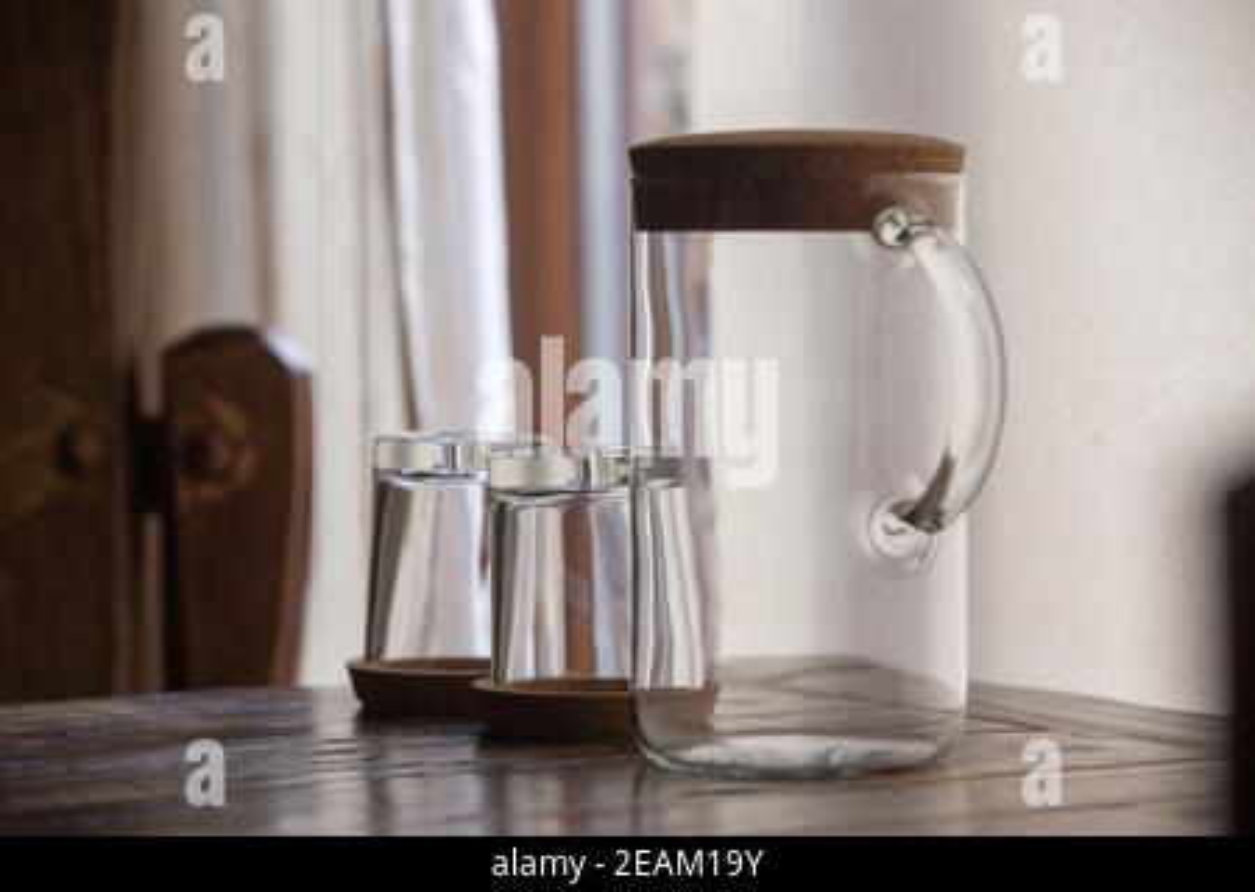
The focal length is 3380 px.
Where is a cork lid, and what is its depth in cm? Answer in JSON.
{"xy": [776, 179], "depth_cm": 115.9}
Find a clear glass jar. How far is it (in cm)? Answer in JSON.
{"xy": [807, 450], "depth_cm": 116.1}
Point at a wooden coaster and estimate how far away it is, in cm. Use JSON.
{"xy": [556, 709], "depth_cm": 127.5}
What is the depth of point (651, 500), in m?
1.187
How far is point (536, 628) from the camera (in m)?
1.311
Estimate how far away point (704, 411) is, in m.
1.169
